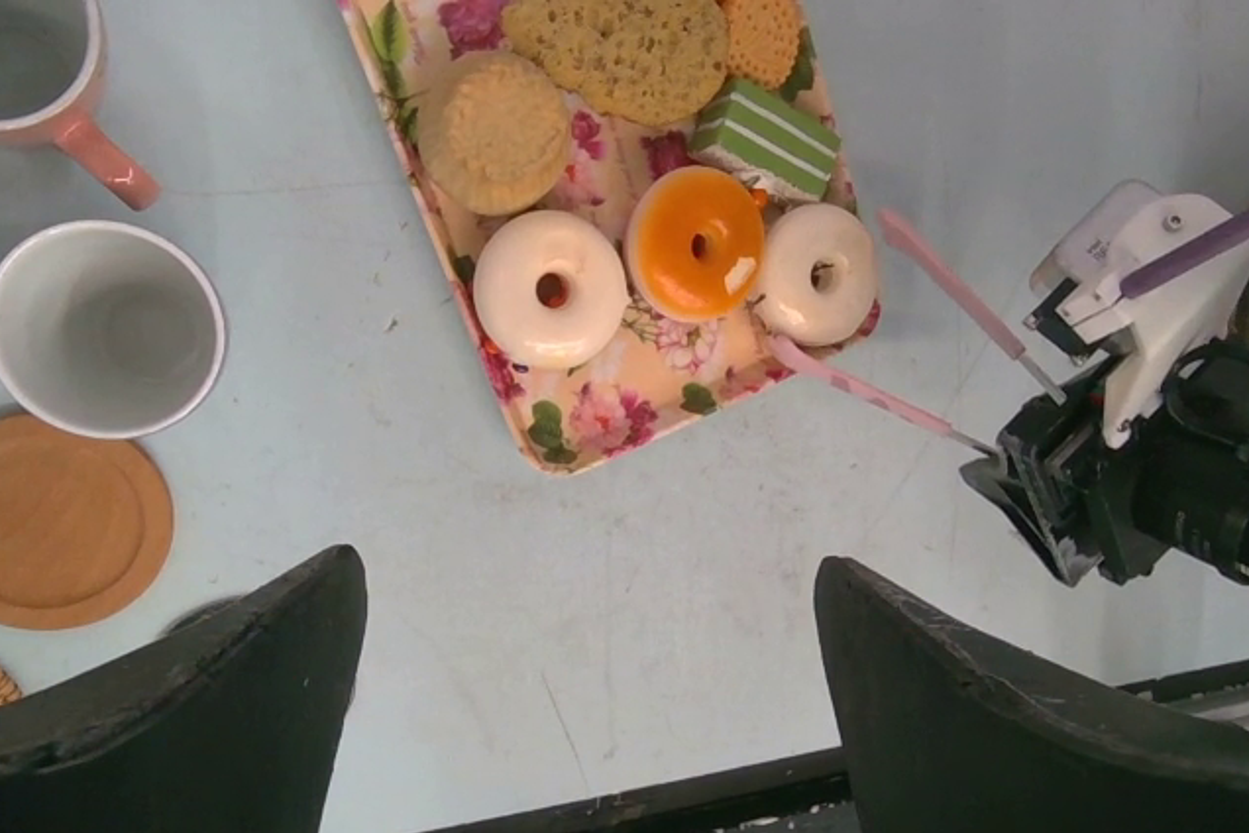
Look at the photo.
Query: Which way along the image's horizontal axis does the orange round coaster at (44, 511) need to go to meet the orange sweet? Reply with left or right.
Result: Right.
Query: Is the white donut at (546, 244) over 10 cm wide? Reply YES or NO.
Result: NO.
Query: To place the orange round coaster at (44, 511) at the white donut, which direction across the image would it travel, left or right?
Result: Right.
